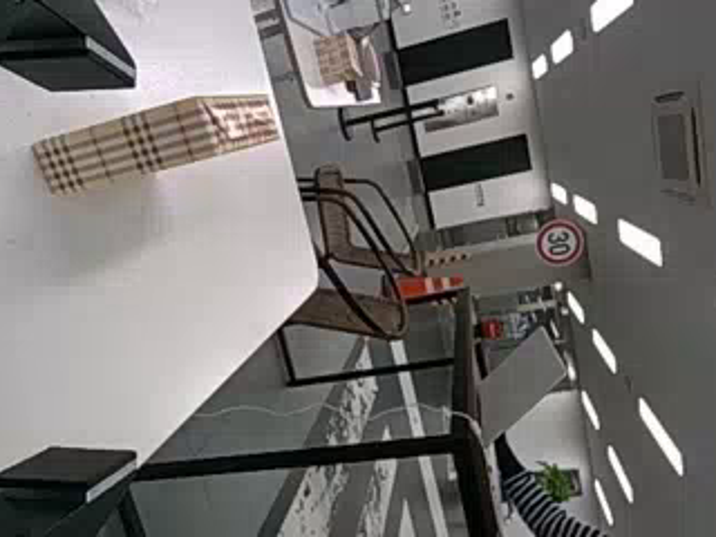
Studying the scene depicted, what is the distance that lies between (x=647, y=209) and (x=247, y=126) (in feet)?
17.336

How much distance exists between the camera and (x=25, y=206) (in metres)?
0.275

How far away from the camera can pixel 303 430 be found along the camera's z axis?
2603 mm

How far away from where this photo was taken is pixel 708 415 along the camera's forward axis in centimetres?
422.9

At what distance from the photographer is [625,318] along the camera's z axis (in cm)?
610.9

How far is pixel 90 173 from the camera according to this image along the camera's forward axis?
27.2cm

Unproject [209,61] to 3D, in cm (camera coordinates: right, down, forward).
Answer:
(-15.5, -21.7, 50.9)

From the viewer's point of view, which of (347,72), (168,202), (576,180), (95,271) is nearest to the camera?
(95,271)

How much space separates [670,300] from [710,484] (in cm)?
177.2

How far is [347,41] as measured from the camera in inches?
51.30

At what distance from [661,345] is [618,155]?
6.879ft

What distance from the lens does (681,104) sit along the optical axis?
3538 mm

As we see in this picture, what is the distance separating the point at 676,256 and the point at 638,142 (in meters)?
1.168

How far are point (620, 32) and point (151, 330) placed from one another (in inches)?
212.33

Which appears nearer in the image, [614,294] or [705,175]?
[705,175]

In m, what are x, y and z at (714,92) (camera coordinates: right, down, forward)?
(2.349, -1.158, 3.094)

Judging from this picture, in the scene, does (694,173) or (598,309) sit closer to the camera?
(694,173)

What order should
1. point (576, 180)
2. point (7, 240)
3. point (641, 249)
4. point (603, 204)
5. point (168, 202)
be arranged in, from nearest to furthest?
1. point (7, 240)
2. point (168, 202)
3. point (641, 249)
4. point (603, 204)
5. point (576, 180)

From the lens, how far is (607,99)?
518.2 centimetres

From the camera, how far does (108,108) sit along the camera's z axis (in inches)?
13.96

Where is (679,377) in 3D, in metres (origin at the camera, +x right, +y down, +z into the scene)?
(3.189, 1.079, 4.700)

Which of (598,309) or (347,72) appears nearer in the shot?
(347,72)

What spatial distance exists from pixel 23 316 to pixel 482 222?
7616mm
